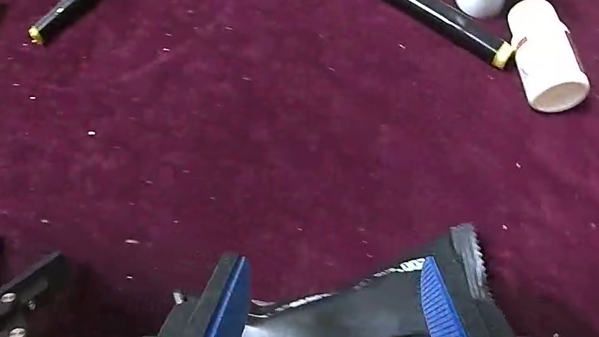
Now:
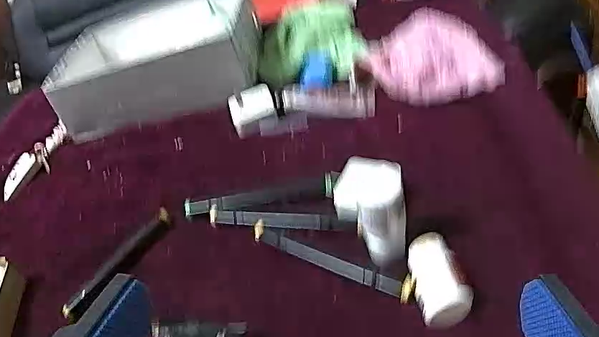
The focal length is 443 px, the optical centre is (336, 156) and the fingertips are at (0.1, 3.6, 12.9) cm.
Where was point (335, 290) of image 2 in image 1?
[405, 35]
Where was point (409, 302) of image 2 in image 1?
[506, 67]
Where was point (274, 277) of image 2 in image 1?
[324, 3]
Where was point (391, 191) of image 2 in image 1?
out of view
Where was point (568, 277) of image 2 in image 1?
out of view
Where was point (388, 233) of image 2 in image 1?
out of view
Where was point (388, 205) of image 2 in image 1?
out of view
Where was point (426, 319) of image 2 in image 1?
[528, 93]
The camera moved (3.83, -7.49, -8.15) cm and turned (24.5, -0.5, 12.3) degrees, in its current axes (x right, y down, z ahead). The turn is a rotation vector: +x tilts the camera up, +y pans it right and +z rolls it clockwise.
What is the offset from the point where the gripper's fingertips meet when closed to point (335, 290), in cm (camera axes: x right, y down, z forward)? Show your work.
Match in image 1: (405, 35)
Lens distortion: too large to triangulate
Depth ~ 33.3 cm
Right of the camera ~ -0.1 cm
Down from the camera ~ 10.4 cm
Offset = (right, down, depth) - fingertips = (-0.1, 10.4, 33.3) - (0.1, 3.6, 12.9) = (-0.2, 6.8, 20.4) cm
Between the fingers? no
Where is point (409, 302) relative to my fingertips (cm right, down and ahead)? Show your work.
Match in image 1: (506, 67)
Lens distortion: noticeable, but triangulation still works here
Corrected for the turn = (506, 67) rotated by (-24.5, 0.5, -12.3) degrees = (506, 223)
Disparity in x = 506 - 409 = 97 px
Pixels from centre = 506 - 336 = 170 px
Depth = (focal length * move right - pixels from centre * move ahead) / disparity = (443 * 3.83 - 170 * (-8.15)) / 97 = (1696.69 - (-1385.5)) / 97 = 3082.19 / 97 = 31.8 cm
Right of the camera ~ 5.5 cm
Down from the camera ~ 11.0 cm
Offset = (right, down, depth) - fingertips = (5.5, 11.0, 31.8) - (0.1, 3.6, 12.9) = (5.4, 7.4, 18.9) cm
Between the fingers? no
